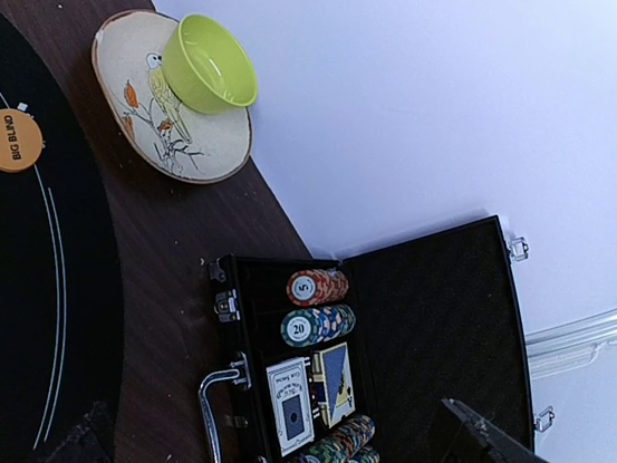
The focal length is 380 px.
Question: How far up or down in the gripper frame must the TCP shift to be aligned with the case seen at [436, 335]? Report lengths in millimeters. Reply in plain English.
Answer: It's 194 mm down.

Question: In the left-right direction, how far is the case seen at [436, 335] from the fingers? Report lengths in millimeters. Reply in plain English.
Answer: 197 mm to the right, more or less.

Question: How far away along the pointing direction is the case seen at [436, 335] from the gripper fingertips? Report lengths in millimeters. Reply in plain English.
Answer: 264 mm in the pointing direction.

